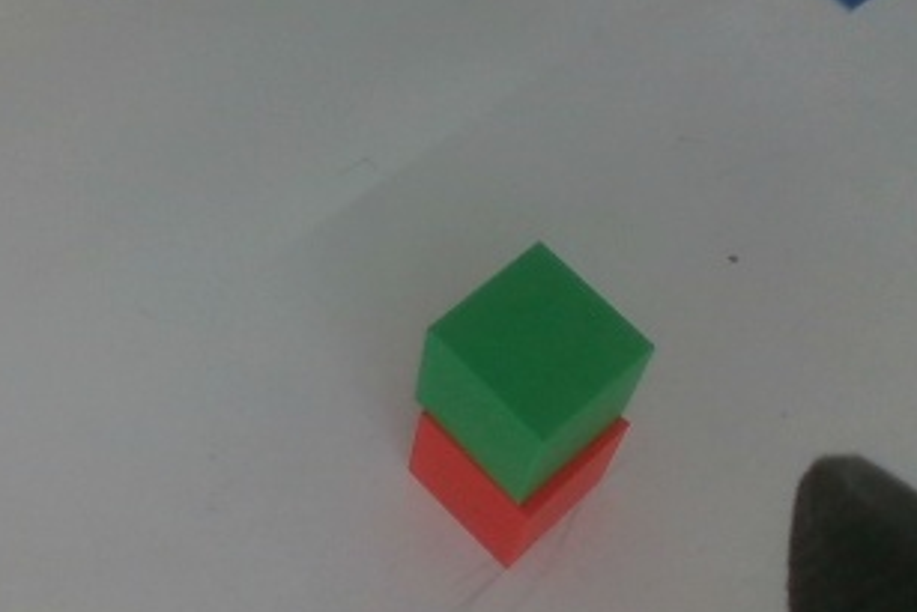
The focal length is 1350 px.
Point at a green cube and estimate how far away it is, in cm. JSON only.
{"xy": [533, 353], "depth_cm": 40.3}
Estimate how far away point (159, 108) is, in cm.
59.9
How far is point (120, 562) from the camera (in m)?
0.485
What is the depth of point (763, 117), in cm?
59.0
